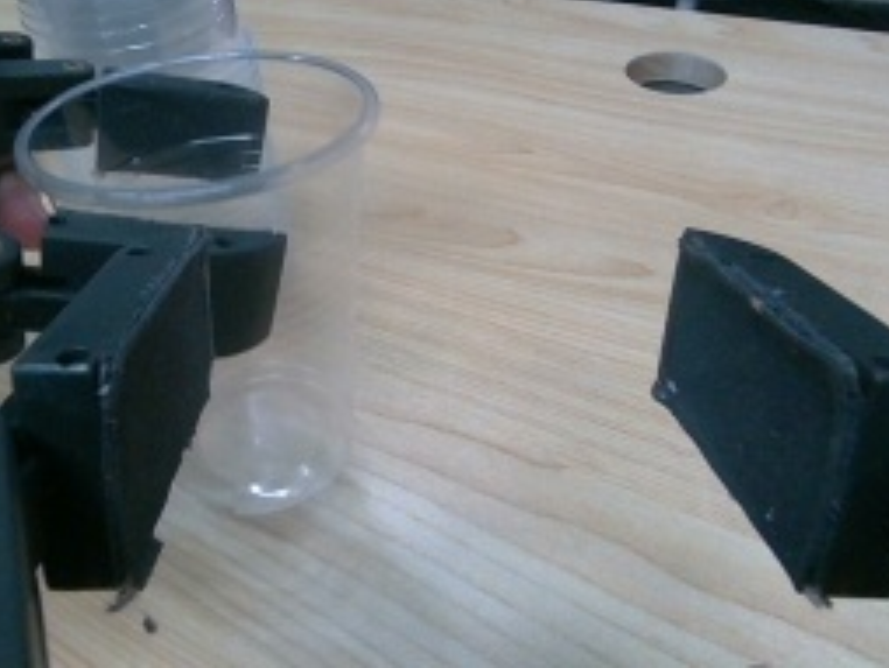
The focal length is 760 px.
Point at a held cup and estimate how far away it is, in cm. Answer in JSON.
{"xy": [313, 292], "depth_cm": 16.0}
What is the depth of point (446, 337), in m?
0.26
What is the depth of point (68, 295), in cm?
12.1
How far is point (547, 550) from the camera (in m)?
0.19
